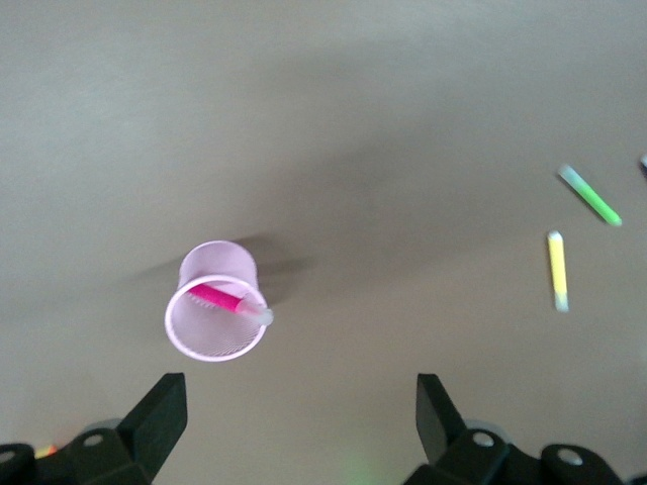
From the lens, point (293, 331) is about 496 mm away.
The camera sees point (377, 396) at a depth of 570 mm.
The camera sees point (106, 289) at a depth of 419 mm.
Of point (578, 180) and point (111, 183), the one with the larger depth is point (578, 180).
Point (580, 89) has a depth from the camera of 473 mm.
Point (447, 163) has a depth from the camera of 465 mm.
